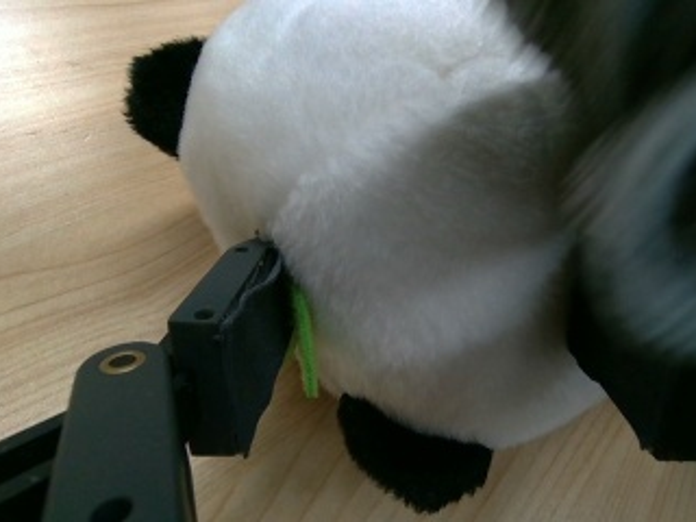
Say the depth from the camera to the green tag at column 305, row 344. Around 97 mm
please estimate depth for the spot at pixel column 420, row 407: Around 106 mm
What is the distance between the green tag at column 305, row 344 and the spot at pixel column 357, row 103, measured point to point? Around 52 mm
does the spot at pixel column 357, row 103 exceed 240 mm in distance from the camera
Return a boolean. False
